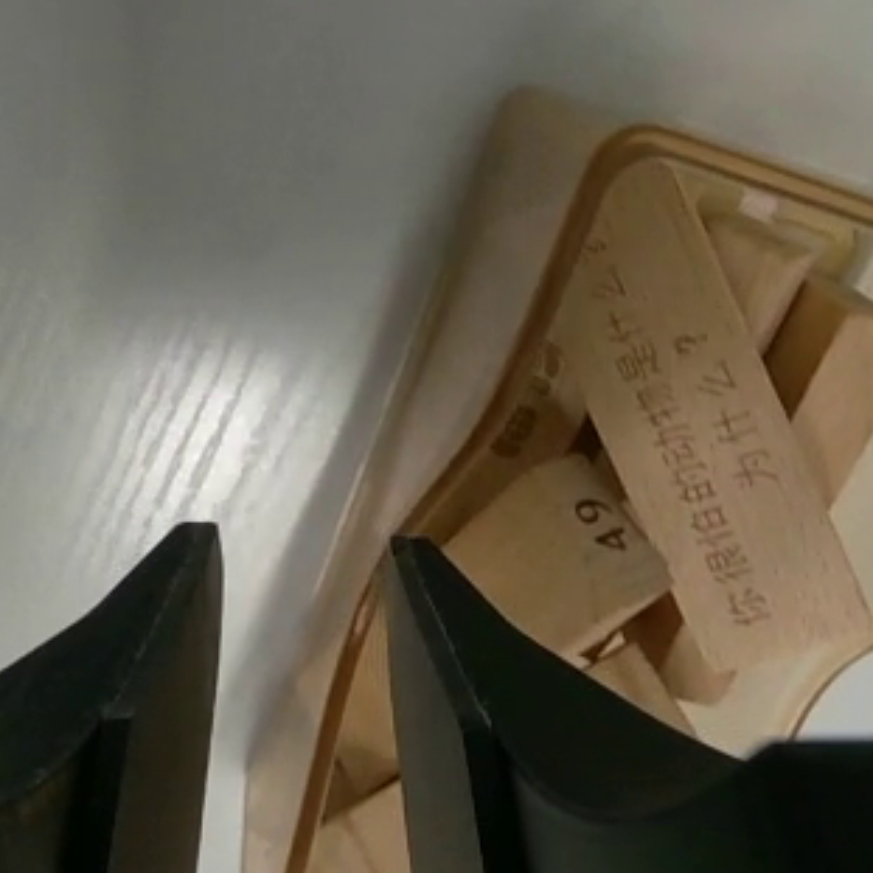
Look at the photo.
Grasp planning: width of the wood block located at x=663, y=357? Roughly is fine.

24 mm

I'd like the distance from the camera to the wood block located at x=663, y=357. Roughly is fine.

156 mm

